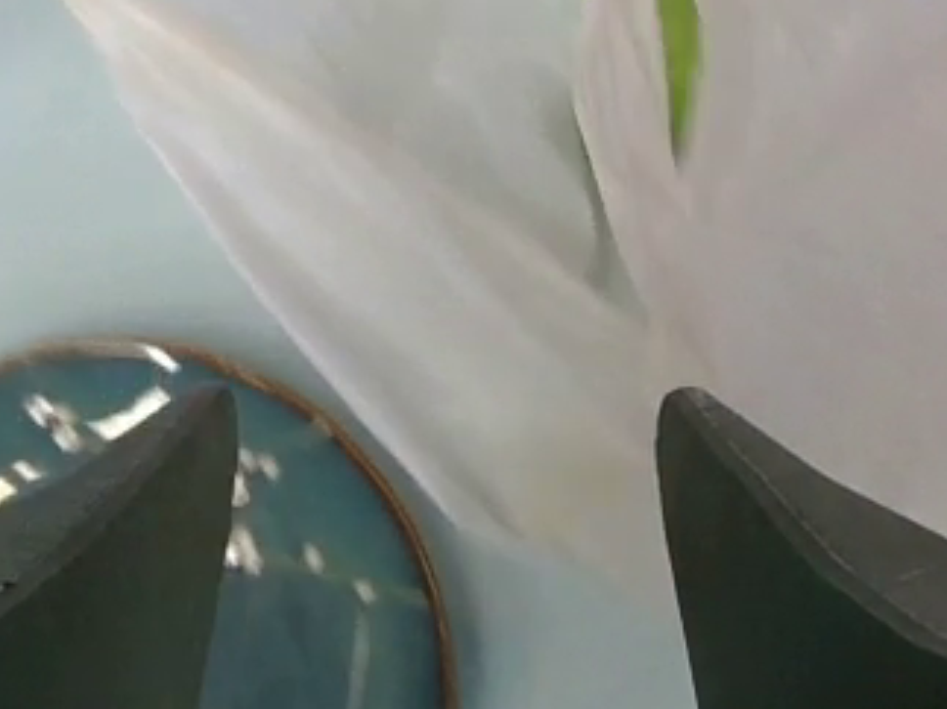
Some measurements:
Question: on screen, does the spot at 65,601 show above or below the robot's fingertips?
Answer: below

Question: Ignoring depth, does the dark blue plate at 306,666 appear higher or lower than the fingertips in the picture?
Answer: lower

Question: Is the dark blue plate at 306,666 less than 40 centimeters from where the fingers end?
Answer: yes

